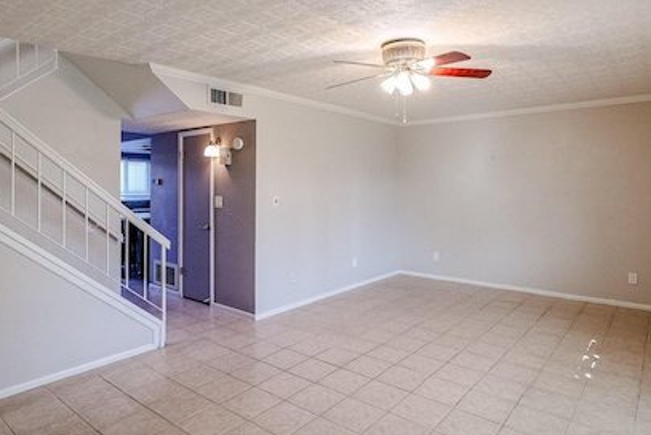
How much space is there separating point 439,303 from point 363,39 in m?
3.71

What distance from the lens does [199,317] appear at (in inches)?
197

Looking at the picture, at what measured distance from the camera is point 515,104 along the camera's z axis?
5315mm

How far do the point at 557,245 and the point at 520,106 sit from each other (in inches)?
77.1

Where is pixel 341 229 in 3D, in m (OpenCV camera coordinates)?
(0.24, 0.15, 5.99)

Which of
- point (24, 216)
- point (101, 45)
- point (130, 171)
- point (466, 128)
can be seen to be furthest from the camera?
point (130, 171)

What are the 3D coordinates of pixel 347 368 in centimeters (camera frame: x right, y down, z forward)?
(20, 127, 360)

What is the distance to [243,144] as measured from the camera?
4890mm

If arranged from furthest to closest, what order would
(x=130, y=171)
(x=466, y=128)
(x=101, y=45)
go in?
1. (x=130, y=171)
2. (x=466, y=128)
3. (x=101, y=45)

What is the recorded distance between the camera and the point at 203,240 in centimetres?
556

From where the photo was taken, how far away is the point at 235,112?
449cm

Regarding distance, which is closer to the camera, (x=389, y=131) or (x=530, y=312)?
(x=530, y=312)

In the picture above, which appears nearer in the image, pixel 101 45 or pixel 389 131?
pixel 101 45

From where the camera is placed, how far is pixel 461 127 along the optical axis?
20.4 feet

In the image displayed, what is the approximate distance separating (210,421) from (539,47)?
143 inches

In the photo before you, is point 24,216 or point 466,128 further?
point 466,128

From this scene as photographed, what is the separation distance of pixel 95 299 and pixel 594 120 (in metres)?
5.98

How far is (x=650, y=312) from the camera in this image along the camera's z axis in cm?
495

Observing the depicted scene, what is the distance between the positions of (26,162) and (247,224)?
2259 millimetres

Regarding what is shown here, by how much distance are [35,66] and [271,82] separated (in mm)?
2356

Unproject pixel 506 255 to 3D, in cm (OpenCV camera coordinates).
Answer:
(265, 52, 600)

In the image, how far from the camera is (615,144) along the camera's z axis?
199 inches

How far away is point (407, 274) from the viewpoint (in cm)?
708
